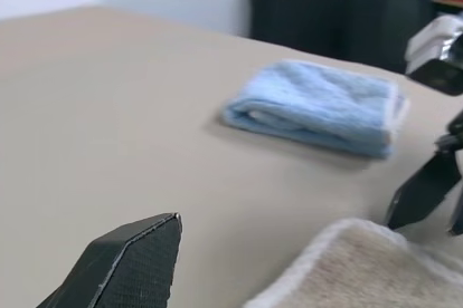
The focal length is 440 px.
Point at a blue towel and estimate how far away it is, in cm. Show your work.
Pixel: (299, 100)
Edge pixels: (244, 88), (400, 122)
Span in the image = sqrt((400 - 244)**2 + (122 - 88)**2) = 160 px
Physical span ~ 14.9 cm
Depth = focal length * physical span / span in the image = 440 * 14.9 / 160 = 41.0 cm
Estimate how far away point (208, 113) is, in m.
0.441
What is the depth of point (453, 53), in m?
0.256
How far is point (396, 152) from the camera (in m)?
0.418
